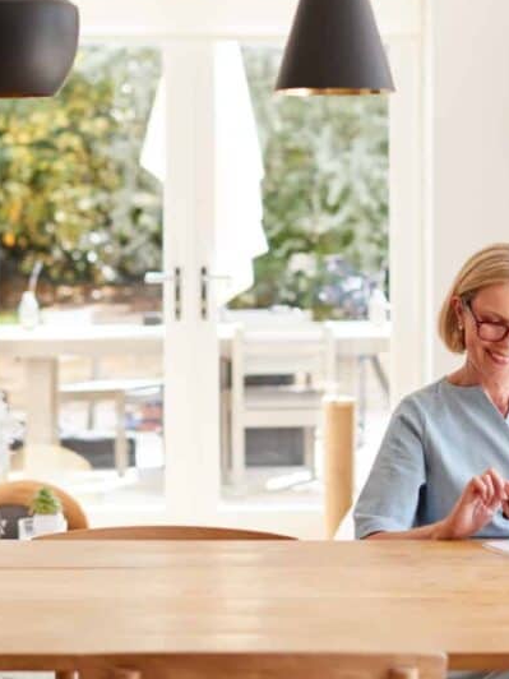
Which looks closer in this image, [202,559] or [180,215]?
[202,559]

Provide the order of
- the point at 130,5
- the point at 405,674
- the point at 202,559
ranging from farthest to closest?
1. the point at 130,5
2. the point at 202,559
3. the point at 405,674

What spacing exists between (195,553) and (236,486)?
4.12 metres

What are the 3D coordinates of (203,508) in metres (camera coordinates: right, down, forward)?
(-0.21, 0.69, 7.31)

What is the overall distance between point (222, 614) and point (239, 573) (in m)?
0.35

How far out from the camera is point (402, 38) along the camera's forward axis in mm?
7169

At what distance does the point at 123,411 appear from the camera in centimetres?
736

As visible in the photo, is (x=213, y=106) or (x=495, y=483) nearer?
(x=495, y=483)

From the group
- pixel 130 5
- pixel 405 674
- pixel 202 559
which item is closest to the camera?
pixel 405 674

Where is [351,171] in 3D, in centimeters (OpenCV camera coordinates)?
(40, -68, 737)

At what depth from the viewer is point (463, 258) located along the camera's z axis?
698cm

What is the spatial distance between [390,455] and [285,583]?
62 centimetres

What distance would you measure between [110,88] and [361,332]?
1420 millimetres

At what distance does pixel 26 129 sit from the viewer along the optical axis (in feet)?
23.9

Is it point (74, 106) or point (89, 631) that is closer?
point (89, 631)

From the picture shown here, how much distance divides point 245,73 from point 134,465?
64.9 inches

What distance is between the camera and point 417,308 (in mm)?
7287

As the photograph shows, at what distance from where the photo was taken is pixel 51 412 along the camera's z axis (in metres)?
7.34

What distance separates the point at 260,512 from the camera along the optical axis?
7.34 metres

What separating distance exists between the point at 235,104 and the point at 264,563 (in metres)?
4.35

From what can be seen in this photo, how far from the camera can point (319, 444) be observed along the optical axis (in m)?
7.39

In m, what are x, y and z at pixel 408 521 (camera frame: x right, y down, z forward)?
(0.30, 0.35, 3.48)

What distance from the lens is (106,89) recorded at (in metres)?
7.30
